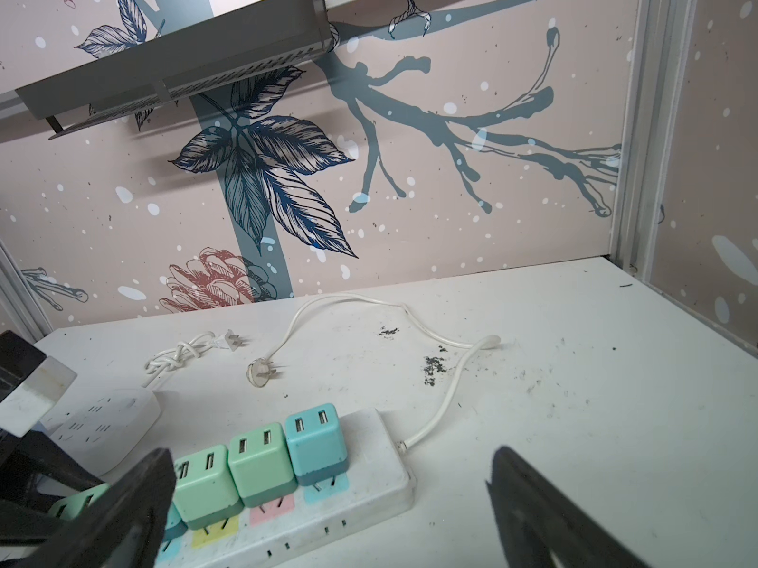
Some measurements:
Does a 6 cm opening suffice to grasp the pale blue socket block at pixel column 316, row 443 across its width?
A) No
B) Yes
B

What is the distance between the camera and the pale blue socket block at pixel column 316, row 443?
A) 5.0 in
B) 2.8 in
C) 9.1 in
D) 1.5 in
C

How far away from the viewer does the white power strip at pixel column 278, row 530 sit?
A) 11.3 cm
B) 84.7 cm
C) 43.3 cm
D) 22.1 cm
D

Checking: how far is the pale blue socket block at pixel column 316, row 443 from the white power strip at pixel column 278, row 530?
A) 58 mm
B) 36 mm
A

